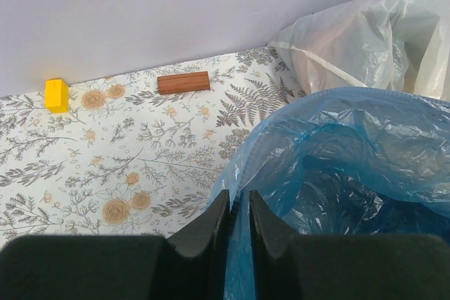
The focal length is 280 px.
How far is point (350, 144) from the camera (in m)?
0.195
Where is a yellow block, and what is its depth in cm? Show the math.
Pixel: (55, 93)
Edges: (55, 79), (56, 112)
Span in the image = sqrt((56 - 55)**2 + (112 - 79)**2) = 33 px
True span ~ 5.5 cm
Depth = focal length * true span / span in the image = 280 * 5.5 / 33 = 46.7 cm
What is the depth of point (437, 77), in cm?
35.2
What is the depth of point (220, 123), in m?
0.485
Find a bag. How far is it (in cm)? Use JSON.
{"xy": [432, 48], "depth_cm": 33.7}
